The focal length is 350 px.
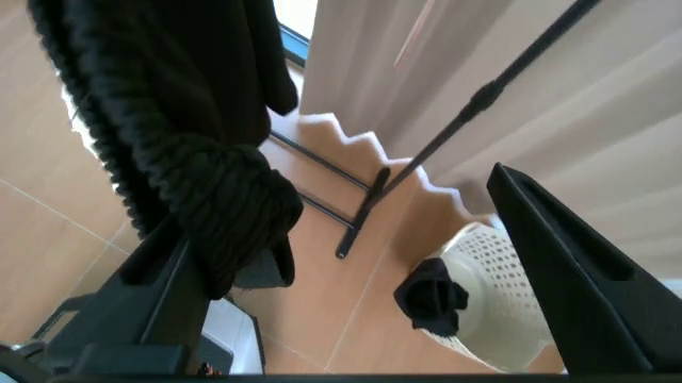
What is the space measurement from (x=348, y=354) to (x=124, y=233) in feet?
2.88

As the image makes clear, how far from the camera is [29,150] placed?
117.5 cm

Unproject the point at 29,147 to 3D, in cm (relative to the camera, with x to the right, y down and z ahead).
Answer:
(-106.2, -15.6, 117.7)

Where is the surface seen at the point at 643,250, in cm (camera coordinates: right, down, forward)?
(98.0, 18.7, 110.0)

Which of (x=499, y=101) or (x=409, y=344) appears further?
(x=409, y=344)

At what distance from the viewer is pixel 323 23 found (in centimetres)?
92.1

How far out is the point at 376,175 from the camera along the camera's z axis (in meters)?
1.42

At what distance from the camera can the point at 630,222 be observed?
3.331 ft

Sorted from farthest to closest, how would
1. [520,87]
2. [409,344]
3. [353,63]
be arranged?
[409,344] → [353,63] → [520,87]

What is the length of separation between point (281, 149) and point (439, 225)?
0.70 metres

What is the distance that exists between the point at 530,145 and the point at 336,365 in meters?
0.94

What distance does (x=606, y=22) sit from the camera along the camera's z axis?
0.62 m

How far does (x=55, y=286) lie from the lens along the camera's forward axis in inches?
42.44

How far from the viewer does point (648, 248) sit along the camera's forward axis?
107.4 cm

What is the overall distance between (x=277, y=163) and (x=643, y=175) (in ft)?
3.64

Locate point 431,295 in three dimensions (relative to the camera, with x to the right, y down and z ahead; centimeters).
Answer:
(26.7, 29.6, 99.3)

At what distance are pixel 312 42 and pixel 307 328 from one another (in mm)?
934

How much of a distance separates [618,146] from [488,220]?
683 millimetres

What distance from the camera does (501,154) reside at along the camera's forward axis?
1050 mm

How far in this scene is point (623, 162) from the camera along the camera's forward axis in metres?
0.83

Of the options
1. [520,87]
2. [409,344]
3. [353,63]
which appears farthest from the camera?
[409,344]

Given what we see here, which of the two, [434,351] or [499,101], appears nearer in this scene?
[499,101]

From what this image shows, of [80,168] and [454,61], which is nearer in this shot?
[454,61]
